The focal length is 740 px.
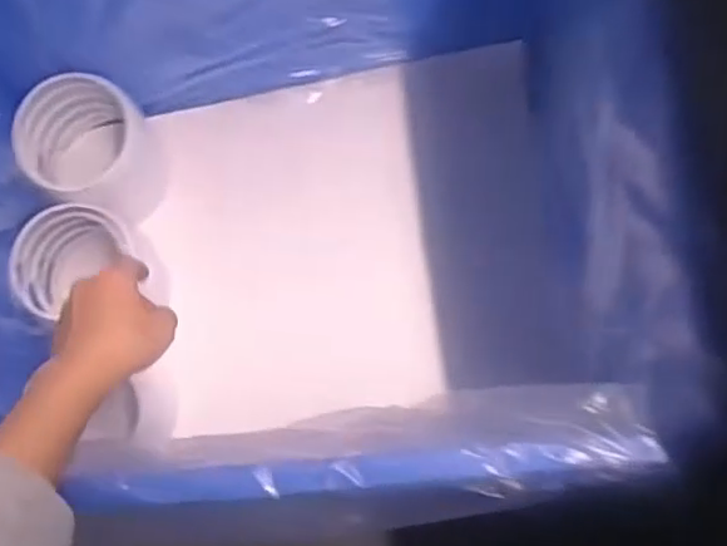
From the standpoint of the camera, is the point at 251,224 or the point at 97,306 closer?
the point at 97,306

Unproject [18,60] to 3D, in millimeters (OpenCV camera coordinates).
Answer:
(-293, -176, 635)

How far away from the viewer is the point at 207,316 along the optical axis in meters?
0.733

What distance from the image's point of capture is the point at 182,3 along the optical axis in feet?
2.014

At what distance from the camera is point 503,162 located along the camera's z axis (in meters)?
0.655

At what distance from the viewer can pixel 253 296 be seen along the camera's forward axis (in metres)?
0.758

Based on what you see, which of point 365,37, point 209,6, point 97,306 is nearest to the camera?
point 97,306

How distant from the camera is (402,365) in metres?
0.789

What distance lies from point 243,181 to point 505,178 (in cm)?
25.9

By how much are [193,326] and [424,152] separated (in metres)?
0.274

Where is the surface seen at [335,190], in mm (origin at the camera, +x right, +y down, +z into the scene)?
(-32, -82, 785)

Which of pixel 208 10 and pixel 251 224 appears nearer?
pixel 208 10

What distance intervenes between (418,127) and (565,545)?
42.7cm

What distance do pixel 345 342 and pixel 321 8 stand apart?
12.53 inches

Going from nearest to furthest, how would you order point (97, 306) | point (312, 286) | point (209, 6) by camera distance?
1. point (97, 306)
2. point (209, 6)
3. point (312, 286)

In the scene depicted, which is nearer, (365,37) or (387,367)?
(365,37)

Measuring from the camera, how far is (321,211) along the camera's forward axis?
78.5cm

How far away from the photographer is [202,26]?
2.126 ft

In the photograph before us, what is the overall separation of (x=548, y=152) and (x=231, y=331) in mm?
339

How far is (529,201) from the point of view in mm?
640

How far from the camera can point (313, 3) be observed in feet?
2.132

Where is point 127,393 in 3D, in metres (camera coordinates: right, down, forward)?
(-0.197, 0.100, 0.593)

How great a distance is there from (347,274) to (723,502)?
0.411 m
